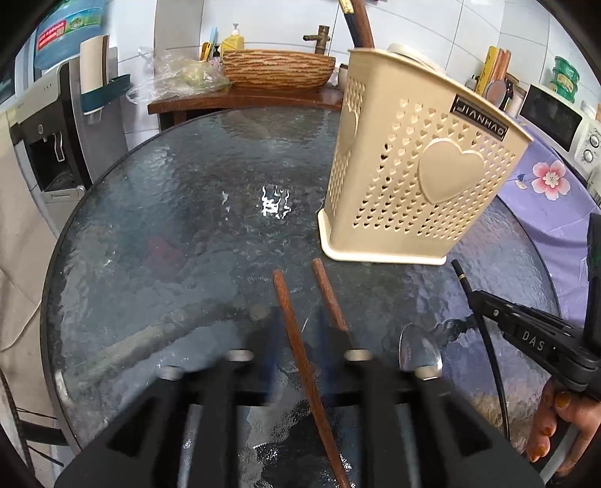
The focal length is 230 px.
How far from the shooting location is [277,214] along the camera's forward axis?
0.218 m

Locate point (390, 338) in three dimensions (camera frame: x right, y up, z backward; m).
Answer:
(0.066, -0.062, -0.150)

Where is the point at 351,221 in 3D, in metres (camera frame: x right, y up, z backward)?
(0.036, 0.022, -0.159)

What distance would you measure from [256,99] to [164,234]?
53.9cm

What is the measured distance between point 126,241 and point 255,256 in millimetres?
128

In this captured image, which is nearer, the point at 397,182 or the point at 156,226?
the point at 397,182

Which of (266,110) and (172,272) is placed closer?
(172,272)

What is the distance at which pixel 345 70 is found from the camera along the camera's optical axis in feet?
1.761

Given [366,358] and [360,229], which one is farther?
[360,229]

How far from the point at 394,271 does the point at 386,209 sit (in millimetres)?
66

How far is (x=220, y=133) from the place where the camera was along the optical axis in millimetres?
339

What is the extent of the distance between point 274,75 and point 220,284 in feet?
2.073

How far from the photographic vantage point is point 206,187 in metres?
0.234

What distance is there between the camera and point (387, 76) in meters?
0.079

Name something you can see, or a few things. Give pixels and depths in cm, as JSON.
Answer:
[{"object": "steel spoon", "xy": [418, 352], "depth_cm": 14.4}]

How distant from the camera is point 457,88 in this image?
0.075 meters

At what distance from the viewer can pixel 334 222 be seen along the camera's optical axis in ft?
0.558

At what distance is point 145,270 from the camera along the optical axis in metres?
0.157
